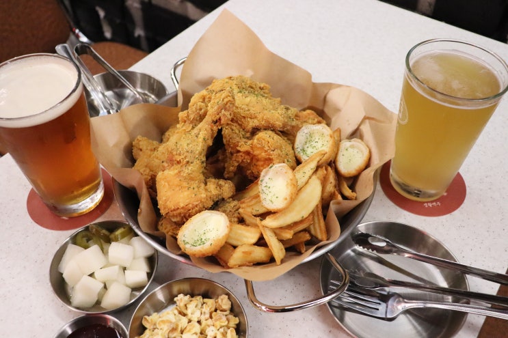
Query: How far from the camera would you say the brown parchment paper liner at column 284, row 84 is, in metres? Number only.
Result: 0.747
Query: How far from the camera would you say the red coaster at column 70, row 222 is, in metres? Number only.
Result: 0.679
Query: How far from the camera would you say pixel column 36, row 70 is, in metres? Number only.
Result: 0.652
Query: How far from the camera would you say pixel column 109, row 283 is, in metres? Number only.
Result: 0.608
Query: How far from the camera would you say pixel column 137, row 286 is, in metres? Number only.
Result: 0.607
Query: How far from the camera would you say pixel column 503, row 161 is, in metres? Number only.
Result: 0.728
